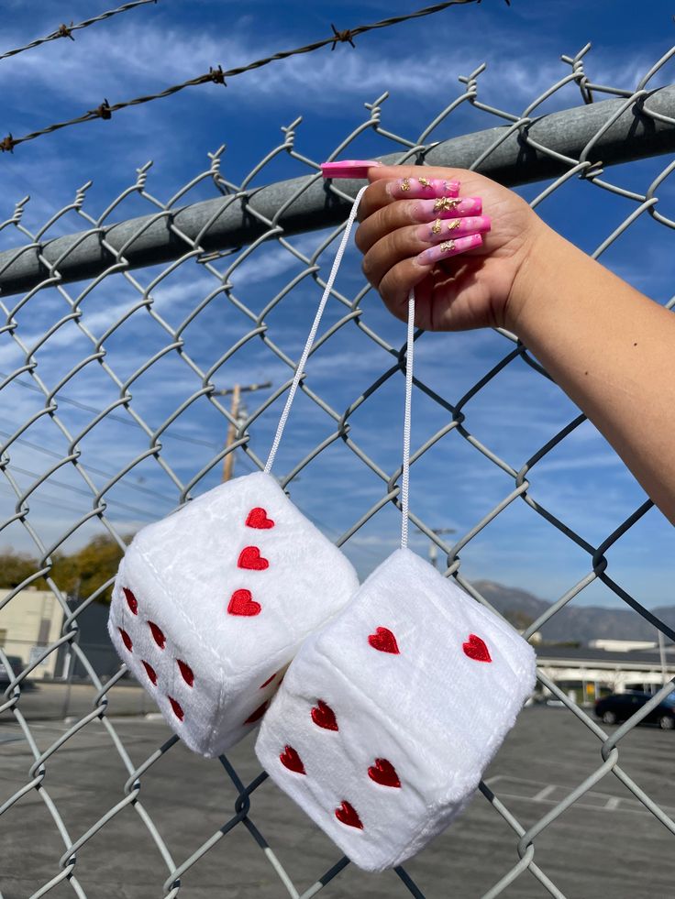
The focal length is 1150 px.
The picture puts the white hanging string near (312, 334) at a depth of 53.1 centimetres.
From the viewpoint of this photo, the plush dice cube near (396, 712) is 43.3 centimetres away.
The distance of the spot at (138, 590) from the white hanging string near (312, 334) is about 14.0 centimetres.
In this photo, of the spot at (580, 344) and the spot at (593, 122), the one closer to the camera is the spot at (580, 344).
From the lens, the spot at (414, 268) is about 50.4 centimetres away.
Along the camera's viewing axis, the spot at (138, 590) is 49.8 centimetres out.
